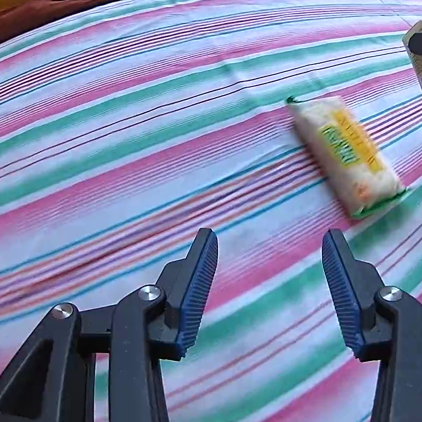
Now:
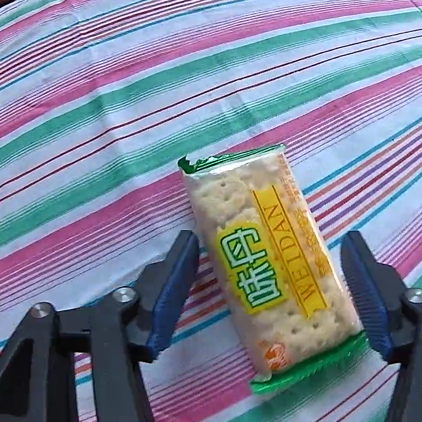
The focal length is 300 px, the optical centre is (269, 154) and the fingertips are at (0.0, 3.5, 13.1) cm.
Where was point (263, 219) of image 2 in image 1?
[339, 125]
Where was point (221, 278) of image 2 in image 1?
[322, 154]
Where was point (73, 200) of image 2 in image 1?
[221, 116]
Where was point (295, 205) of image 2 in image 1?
[355, 121]
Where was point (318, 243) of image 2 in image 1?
[370, 141]
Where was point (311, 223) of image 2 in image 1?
[365, 132]
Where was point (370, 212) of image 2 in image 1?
[396, 138]
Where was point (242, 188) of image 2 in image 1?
[326, 110]
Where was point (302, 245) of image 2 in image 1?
[362, 138]
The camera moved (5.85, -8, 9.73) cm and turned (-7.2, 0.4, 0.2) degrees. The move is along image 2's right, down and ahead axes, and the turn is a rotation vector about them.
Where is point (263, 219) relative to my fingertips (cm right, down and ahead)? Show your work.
Same point in image 1: (339, 125)
Lens distortion: small
Without the rotation = (339, 125) rotated by (7.2, -0.4, -0.2) degrees = (338, 86)
Disparity in y = 86 - 219 = -133 px
Pixels from centre = 86 - 154 = -68 px
Depth = (focal length * move down - pixels from centre * move ahead) / disparity = (300 * (-8) - (-68) * 9.73) / (-133) = (-2400 - (-661.64)) / (-133) = -1738.36 / (-133) = 13.1 cm
Right of the camera = (x - centre x) * depth / focal length = (263 - 269) * 13.1 / 300 = -0.3 cm
Down from the camera = (y - centre y) * depth / focal length = (219 - 154) * 13.1 / 300 = 2.8 cm
Offset = (right, down, depth) - fingertips = (-0.3, 2.8, 13.1) - (0.0, 3.5, 13.1) = (-0.3, -0.7, 0.0) cm
Would the fingertips close on that exact spot? yes
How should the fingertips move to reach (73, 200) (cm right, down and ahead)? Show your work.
Same point in image 1: (221, 116)
Lens distortion: too large to triangulate
Depth ≈ 12.6 cm
Right of the camera ≈ -9.8 cm
Down from the camera ≈ 2.3 cm
Offset = (right, down, depth) - fingertips = (-9.8, 2.3, 12.6) - (0.0, 3.5, 13.1) = (-9.8, -1.2, -0.5) cm
Would the fingertips close on that exact spot? no
